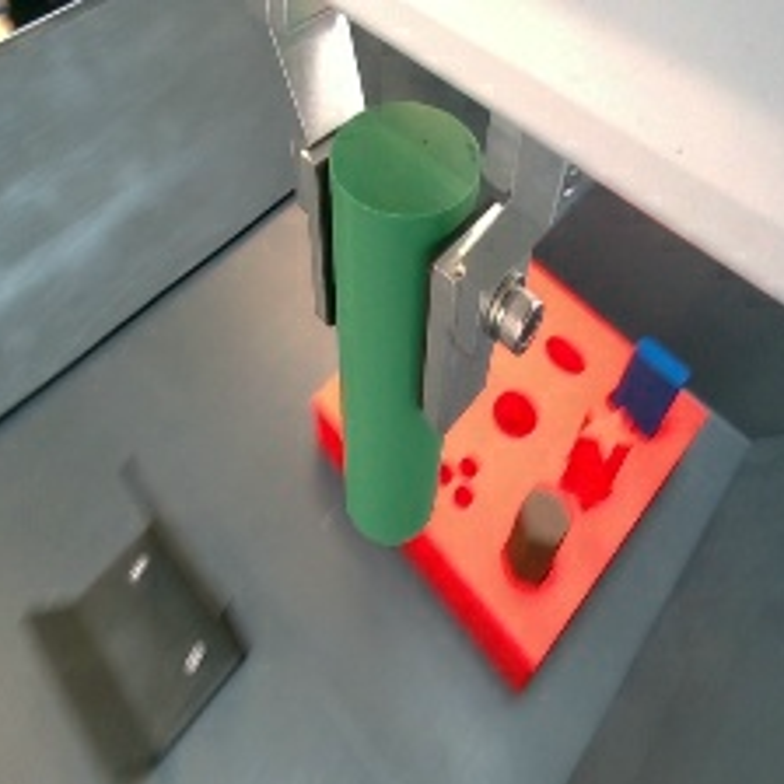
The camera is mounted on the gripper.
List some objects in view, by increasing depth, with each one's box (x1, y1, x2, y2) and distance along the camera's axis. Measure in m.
brown peg: [504, 486, 570, 584]; 0.341 m
blue block: [612, 336, 690, 438]; 0.402 m
red board with holes: [315, 270, 707, 690]; 0.450 m

